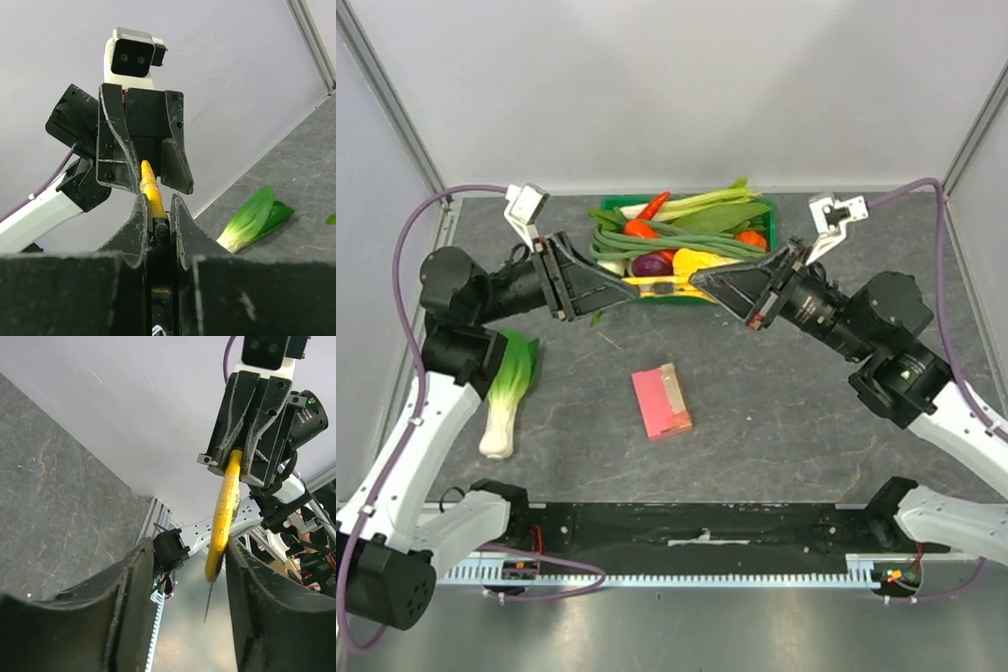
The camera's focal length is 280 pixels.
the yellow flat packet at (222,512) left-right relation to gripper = Right.
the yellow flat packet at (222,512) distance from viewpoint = 14.6 cm.
